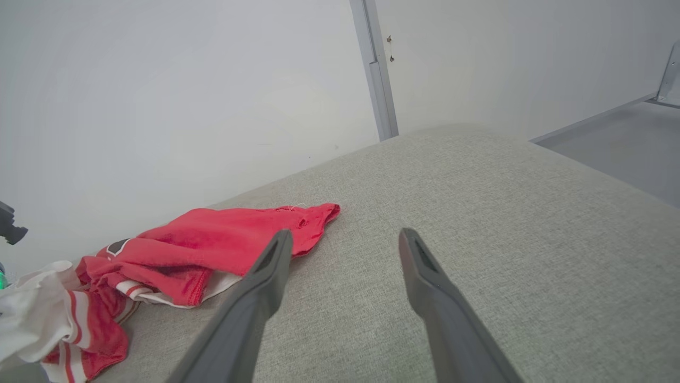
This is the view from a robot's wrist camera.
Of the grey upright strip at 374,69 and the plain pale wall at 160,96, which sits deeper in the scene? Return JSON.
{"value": "grey upright strip"}
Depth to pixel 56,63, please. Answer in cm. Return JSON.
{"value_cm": 40.8}
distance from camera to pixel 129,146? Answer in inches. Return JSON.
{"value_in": 19.3}
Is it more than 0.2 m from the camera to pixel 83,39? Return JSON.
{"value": true}
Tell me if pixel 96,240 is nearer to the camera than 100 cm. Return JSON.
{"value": true}
